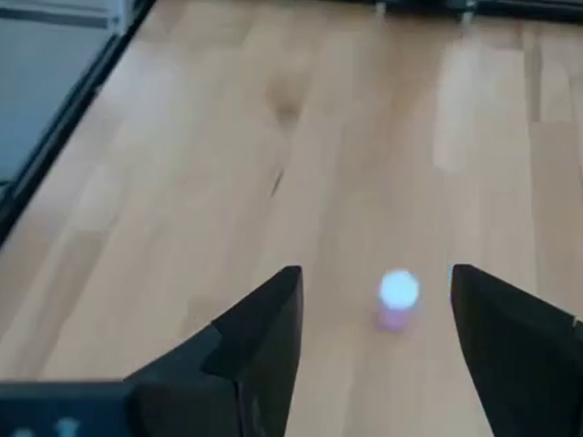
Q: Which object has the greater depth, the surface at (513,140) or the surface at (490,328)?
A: That's the surface at (513,140).
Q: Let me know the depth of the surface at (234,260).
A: Approximately 39.0 cm.
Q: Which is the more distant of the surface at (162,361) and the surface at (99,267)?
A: The surface at (99,267) is the farther one.
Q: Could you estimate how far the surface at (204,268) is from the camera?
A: Somewhere near 38.9 cm.
